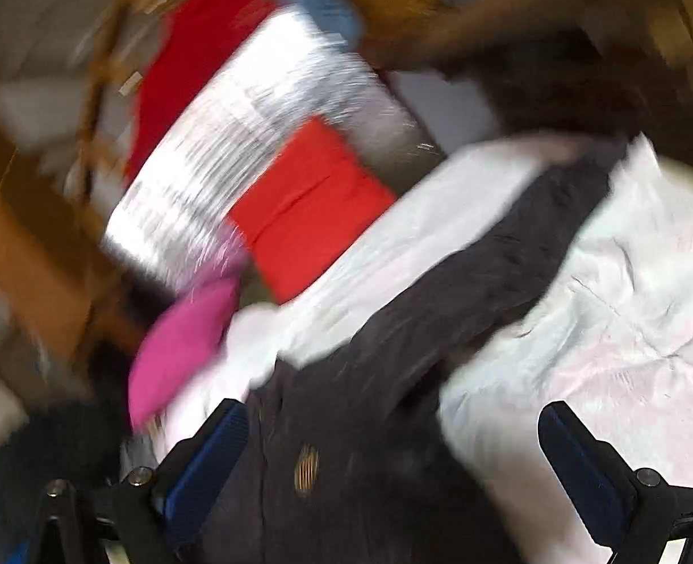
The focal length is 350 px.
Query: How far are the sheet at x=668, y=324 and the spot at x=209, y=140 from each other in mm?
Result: 1062mm.
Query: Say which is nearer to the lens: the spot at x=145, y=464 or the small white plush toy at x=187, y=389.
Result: I don't see any small white plush toy in this image.
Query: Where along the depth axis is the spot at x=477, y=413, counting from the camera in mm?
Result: 265mm.
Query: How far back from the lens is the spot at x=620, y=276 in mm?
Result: 231mm.
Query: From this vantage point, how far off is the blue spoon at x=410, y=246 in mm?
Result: I'd need a view that shows the blue spoon, and this one doesn't.
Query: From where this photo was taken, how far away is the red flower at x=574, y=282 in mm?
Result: I can't see the red flower here.
